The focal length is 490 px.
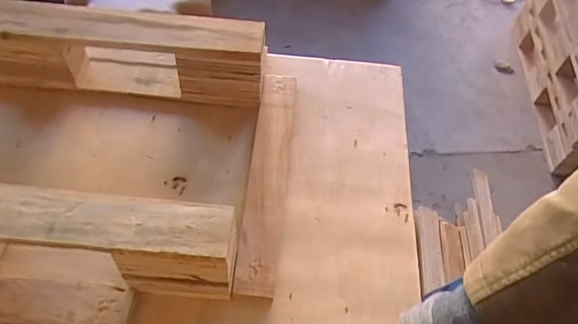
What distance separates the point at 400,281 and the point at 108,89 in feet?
1.608

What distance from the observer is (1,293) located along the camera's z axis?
549mm

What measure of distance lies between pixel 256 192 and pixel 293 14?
1.181 meters

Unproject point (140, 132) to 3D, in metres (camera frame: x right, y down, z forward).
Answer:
(-0.214, -0.043, 0.706)

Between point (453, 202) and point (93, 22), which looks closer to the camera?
point (93, 22)

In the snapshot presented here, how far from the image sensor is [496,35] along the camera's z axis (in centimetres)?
177.9

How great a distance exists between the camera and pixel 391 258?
0.626 meters

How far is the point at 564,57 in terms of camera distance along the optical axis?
1.531 meters

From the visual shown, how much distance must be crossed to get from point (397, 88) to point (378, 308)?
36.1 centimetres

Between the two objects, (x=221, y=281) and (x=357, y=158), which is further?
(x=357, y=158)

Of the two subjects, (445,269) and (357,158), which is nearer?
(357,158)

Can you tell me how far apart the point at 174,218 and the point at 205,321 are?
0.144 m

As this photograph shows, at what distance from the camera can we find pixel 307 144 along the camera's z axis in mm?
715

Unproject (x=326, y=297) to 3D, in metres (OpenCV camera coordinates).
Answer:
(0.046, 0.165, 0.595)

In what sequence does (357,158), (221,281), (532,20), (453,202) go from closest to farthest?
(221,281)
(357,158)
(453,202)
(532,20)

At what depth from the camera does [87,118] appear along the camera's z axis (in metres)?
0.707

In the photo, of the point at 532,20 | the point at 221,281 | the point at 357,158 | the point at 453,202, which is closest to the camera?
the point at 221,281

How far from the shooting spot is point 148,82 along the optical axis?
0.739 meters

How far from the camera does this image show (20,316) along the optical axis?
1.765ft

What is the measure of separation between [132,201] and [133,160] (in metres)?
0.181

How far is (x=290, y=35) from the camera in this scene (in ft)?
5.538

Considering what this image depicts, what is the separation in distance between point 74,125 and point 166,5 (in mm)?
462

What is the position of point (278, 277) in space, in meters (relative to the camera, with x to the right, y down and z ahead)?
(-0.013, 0.140, 0.592)
